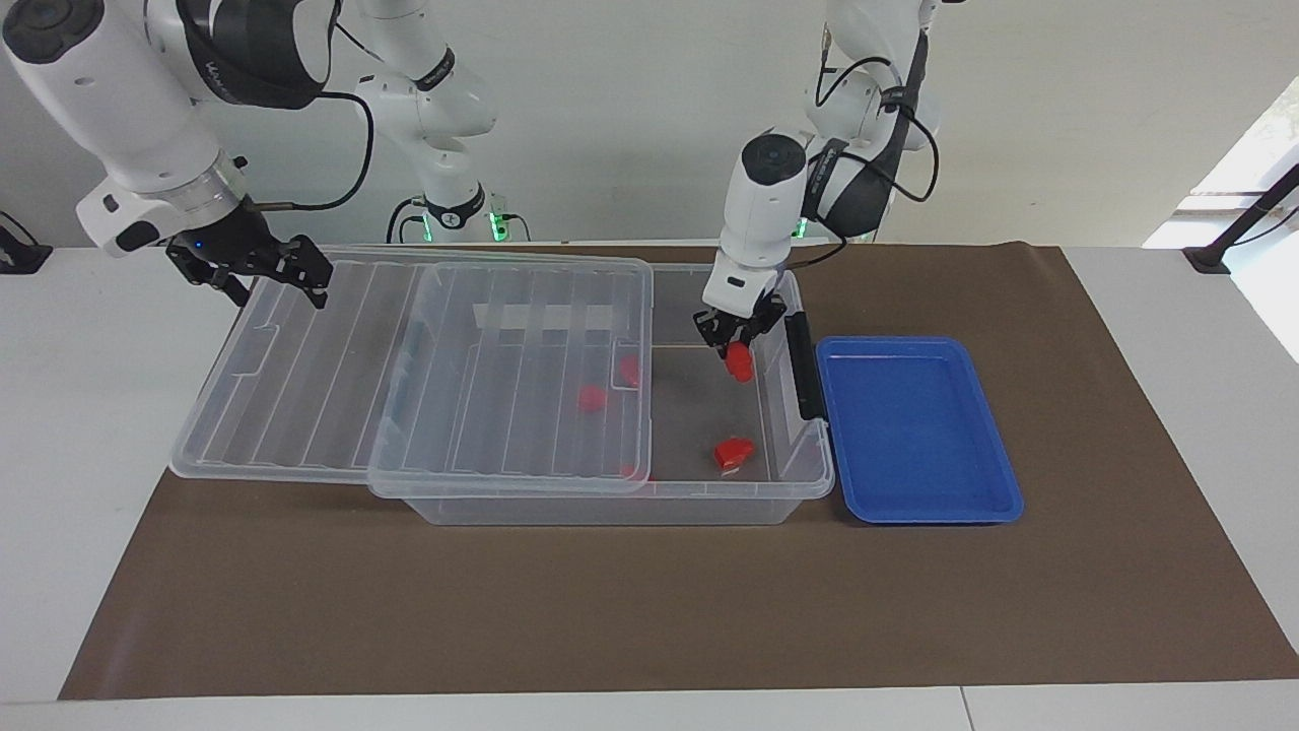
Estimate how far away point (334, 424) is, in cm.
79.0
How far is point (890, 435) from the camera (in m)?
0.998
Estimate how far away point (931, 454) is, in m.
0.977
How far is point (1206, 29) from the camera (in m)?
1.564
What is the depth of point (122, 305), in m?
1.127
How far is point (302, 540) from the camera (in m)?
0.887
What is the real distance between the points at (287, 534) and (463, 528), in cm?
25.0
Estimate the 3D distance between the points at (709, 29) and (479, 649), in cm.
143.5
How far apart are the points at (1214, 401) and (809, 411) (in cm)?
79.1
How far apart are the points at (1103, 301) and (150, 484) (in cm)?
166.1
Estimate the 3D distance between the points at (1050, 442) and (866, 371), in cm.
30.5
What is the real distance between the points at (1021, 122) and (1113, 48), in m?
0.249
